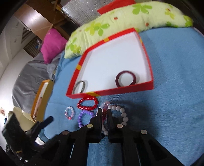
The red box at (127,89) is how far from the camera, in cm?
I'd estimate 14.5 cm.
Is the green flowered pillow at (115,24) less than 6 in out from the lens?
no
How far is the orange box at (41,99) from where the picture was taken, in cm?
It's 48.2 cm away.
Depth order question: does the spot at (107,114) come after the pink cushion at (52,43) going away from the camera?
no
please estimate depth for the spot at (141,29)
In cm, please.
That's 22.5 cm.
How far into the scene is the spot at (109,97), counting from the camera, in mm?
That's 180 mm.
